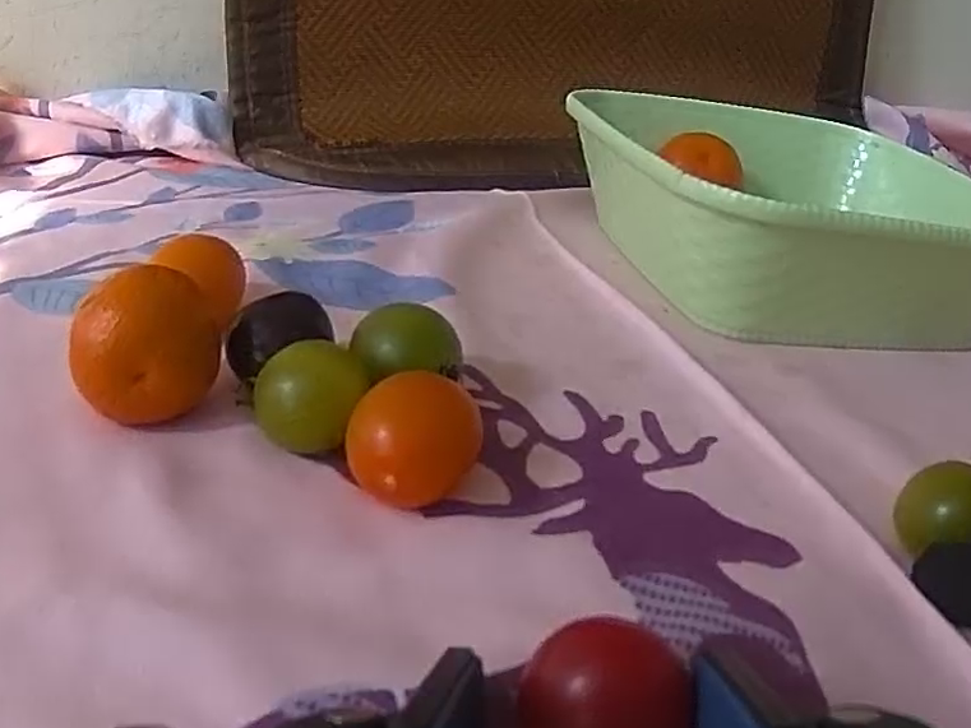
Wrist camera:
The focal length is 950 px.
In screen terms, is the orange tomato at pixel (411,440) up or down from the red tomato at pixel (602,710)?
Up
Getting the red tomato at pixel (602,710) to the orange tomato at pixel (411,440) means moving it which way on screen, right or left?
Left
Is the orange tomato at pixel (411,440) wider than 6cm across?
No
